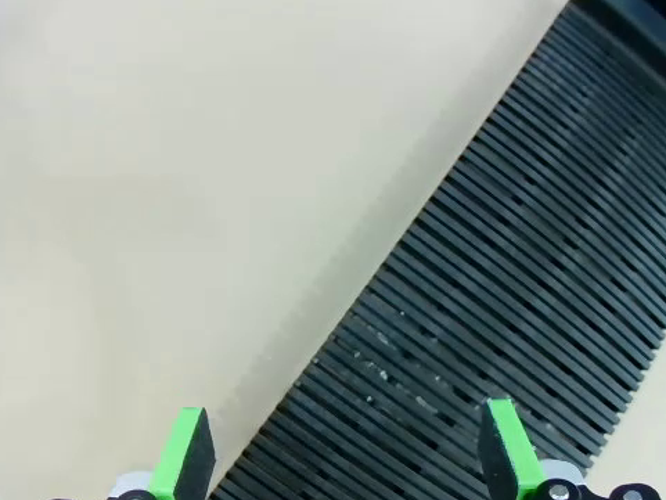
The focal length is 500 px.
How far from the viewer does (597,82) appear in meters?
0.289

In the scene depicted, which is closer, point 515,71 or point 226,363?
point 226,363

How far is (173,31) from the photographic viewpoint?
1.011 feet

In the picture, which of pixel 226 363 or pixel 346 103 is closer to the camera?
pixel 226 363

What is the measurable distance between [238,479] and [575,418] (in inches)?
7.57

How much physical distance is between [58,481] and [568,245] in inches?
13.51

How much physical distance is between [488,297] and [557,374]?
2.43 inches

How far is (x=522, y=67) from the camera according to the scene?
0.942ft

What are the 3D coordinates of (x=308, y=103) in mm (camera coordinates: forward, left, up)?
(301, 15, 91)

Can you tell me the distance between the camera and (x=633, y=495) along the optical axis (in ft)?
0.269

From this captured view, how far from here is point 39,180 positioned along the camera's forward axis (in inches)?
11.34

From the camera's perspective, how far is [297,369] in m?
0.274

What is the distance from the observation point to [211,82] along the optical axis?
0.302 m

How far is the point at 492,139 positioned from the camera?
279 mm

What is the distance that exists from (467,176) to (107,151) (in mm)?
220

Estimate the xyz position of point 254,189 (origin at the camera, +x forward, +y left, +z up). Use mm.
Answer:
(291, 46, 36)

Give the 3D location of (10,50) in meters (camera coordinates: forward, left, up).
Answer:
(0.304, 0.244, 0.154)

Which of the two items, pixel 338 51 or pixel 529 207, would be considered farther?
pixel 338 51

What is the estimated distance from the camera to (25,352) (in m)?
0.270

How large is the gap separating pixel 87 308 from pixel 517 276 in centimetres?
25.1

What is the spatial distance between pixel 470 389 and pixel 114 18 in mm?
338
